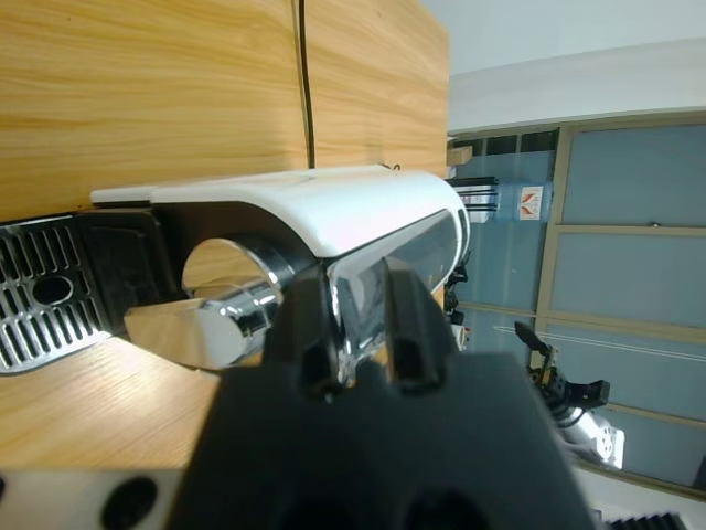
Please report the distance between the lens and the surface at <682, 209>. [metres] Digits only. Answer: 2.154
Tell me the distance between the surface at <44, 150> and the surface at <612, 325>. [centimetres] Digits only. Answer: 319.6
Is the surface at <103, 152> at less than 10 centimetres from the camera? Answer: No.
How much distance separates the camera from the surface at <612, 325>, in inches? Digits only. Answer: 99.5
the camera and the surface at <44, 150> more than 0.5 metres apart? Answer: No.
